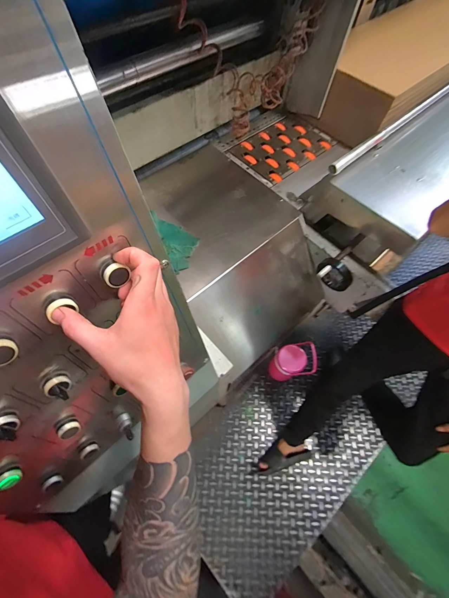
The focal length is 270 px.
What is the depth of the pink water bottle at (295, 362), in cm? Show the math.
Endpoints: (268, 364), (317, 364)
True size ≈ 21.5 cm
Apparent size = 317 - 268 = 49 px
Distance = focal length * true size / apparent size = 270 * 21.5 / 49 = 118.5 cm
